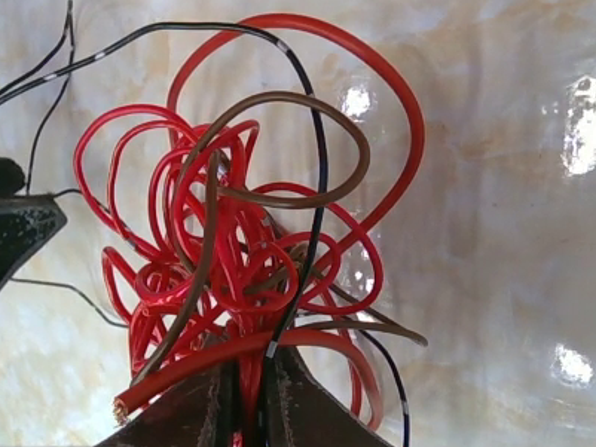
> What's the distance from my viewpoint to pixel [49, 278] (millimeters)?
311 mm
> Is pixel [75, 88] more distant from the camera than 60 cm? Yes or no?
No
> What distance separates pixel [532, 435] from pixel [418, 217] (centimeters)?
6.7 cm
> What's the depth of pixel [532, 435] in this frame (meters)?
0.158 m
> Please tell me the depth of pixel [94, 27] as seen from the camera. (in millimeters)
238 mm
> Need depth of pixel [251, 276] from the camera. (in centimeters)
12.6 cm
